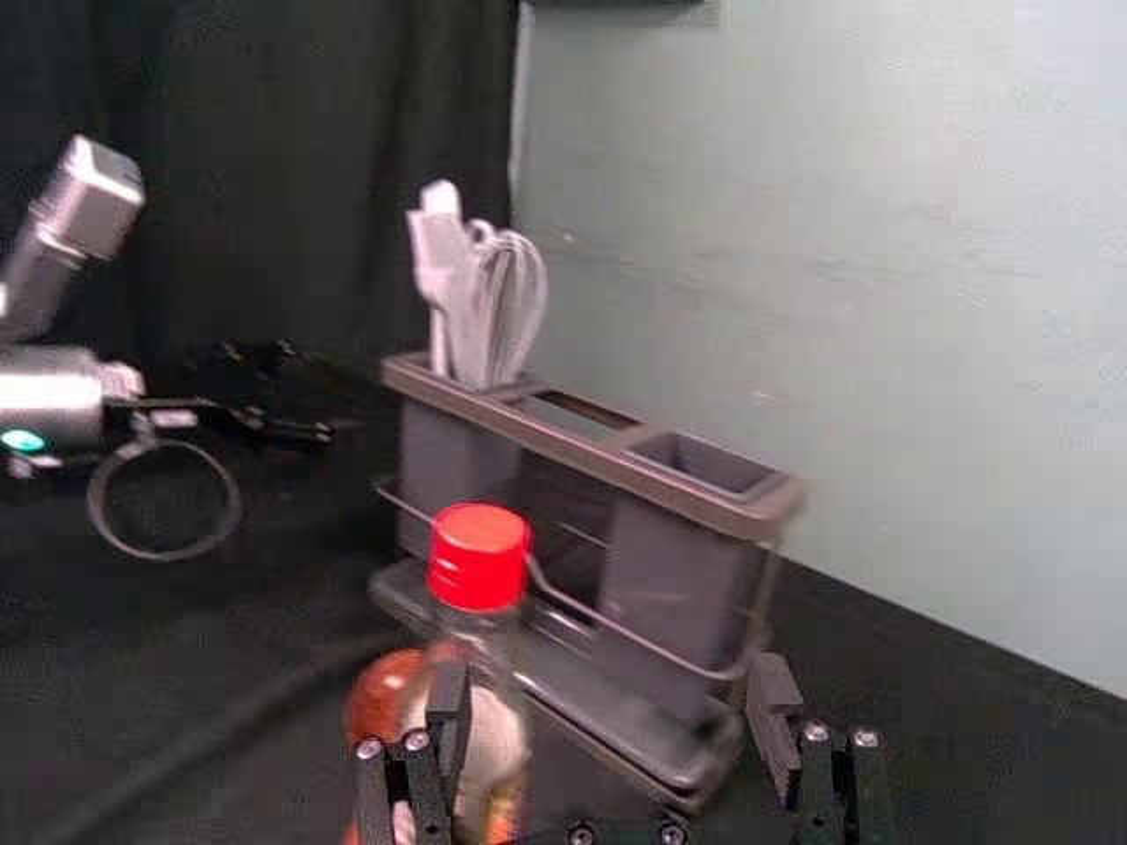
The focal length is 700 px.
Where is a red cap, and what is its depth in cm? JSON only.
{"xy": [479, 550], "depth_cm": 20.3}
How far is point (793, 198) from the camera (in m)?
0.778
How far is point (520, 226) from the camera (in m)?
1.002
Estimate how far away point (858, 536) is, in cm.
82.3
